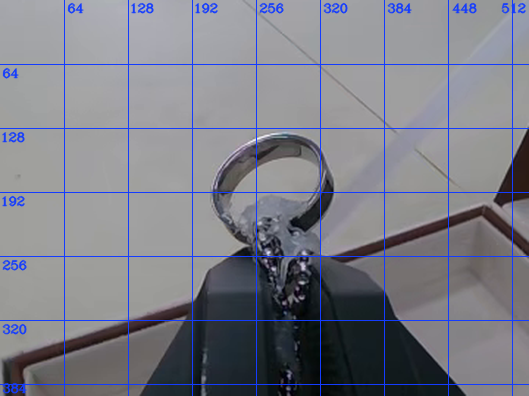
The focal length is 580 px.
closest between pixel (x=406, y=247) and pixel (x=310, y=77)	pixel (x=406, y=247)
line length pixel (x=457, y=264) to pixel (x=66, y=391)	5.9 inches
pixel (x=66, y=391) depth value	7.0 inches
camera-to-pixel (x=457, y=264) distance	8.9 inches
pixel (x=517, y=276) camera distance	8.4 inches
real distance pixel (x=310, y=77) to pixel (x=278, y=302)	13.5 inches
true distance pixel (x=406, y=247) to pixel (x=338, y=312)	5.8 inches
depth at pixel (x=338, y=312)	2.9 inches
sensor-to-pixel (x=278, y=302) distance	3.4 inches
